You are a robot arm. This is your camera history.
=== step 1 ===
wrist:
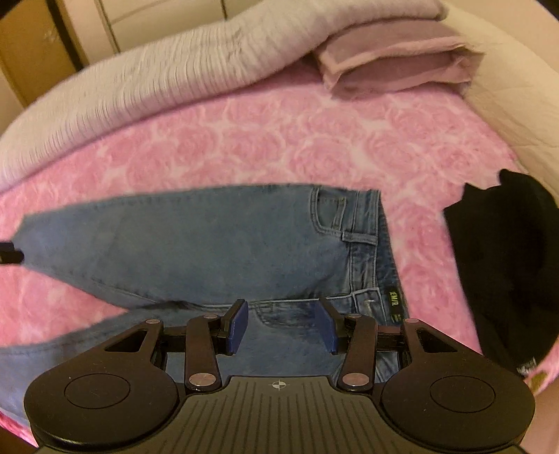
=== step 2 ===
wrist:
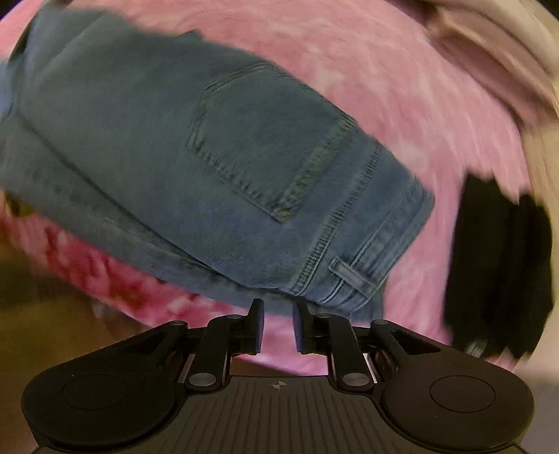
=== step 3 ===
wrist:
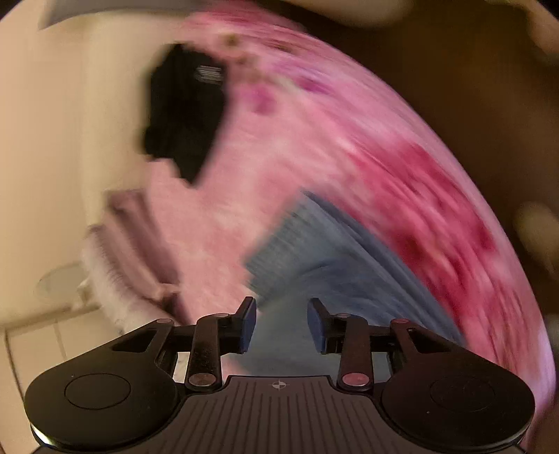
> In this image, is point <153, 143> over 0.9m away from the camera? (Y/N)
N
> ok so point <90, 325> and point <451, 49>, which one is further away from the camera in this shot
Point <90, 325>
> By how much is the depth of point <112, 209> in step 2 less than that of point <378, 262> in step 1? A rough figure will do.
0.15m
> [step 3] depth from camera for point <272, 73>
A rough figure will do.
0.34m
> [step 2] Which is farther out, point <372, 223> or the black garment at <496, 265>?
The black garment at <496, 265>
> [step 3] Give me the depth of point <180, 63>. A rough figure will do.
0.40m
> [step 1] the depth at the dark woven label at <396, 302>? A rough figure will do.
0.31m
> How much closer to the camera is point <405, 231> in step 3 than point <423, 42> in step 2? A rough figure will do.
0.15m
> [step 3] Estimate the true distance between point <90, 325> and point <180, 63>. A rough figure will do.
2.02m
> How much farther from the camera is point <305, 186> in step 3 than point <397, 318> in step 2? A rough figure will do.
0.09m
